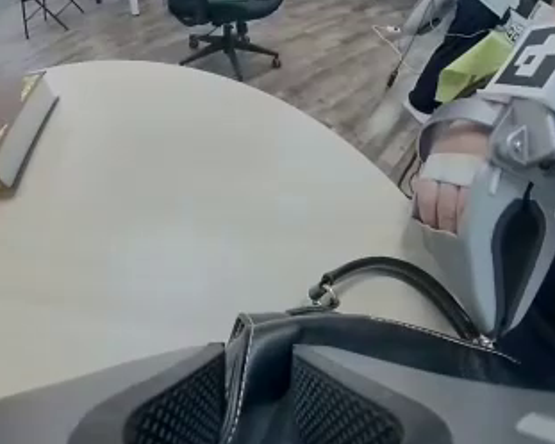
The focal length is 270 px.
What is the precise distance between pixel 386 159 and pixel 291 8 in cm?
183.2

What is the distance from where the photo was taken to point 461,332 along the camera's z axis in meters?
0.22

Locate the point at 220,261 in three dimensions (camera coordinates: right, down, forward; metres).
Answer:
(-0.050, 0.035, 0.229)

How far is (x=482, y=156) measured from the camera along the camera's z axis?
0.14 metres

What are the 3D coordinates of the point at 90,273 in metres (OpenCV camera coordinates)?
(-0.163, 0.046, 0.199)

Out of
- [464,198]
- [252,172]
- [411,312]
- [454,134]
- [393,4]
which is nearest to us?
[464,198]

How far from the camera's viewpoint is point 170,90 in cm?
31.4

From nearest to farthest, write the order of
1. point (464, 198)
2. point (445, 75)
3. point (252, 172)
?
point (464, 198) → point (252, 172) → point (445, 75)

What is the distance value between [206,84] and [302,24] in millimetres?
2166

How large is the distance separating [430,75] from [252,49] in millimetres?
1048

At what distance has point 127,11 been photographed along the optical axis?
1681 millimetres

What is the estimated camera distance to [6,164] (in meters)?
0.20

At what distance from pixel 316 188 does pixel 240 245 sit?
0.343 ft

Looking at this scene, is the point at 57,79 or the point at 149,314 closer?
the point at 149,314

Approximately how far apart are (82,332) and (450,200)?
28.8 cm

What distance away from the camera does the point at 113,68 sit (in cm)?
32.0

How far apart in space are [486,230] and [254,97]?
0.30 meters

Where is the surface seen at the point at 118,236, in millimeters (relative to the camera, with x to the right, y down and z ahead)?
(-145, 13, 220)

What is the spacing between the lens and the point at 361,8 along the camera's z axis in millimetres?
2401

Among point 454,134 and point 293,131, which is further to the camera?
point 293,131

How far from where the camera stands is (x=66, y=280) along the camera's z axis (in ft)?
0.63

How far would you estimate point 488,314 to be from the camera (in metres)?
0.15
